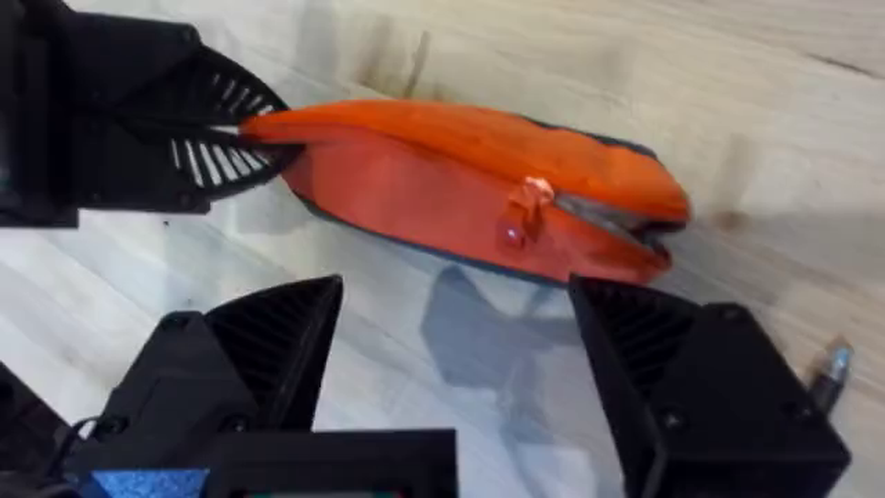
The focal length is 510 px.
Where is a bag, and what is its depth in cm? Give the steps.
Location: (414, 165)
Opposite edges: (248, 121), (656, 232)
Span in pixels = √((656 − 248)² + (232 − 121)²) = 423 px
Real span ≈ 19.9 cm
Distance from the camera = focal length × real span ÷ span in pixels = 510 × 19.9 ÷ 423 = 24.0 cm
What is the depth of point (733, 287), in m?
0.25
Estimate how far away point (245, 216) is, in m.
0.37
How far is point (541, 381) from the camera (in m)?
0.29
